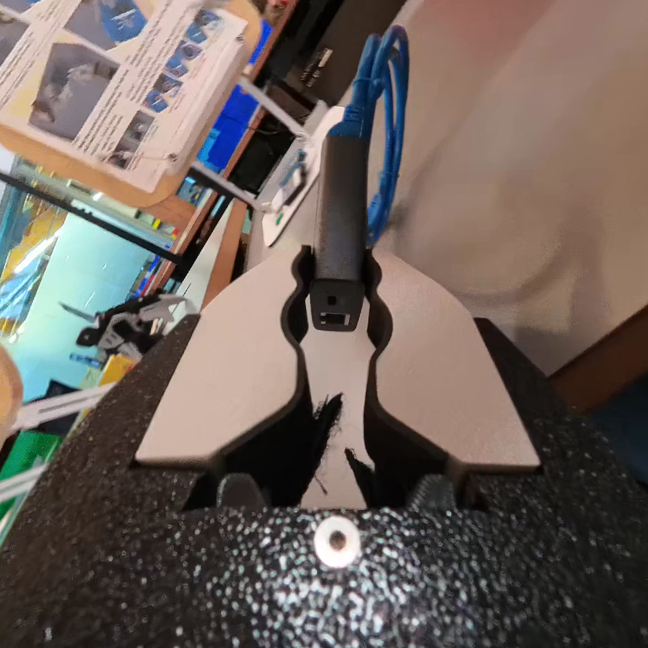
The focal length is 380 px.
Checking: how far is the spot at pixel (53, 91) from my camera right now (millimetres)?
Estimated at 447 mm.
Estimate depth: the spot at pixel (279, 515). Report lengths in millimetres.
56 mm from the camera.
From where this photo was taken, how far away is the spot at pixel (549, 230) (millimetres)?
Approximately 155 mm.
